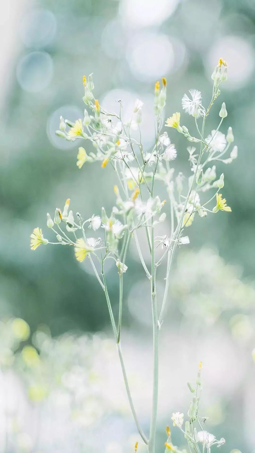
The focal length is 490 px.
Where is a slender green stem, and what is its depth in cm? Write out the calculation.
Location: (122, 362)
Endpoints: (102, 262), (145, 443)
Apparent size = √((145 − 102)² + (443 − 262)²) = 186 px
Actual size ≈ 9.2 cm
Depth = focal length × actual size ÷ apparent size = 490 × 9.2 ÷ 186 = 24.2 cm
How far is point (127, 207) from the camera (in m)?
0.233
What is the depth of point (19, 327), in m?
0.347
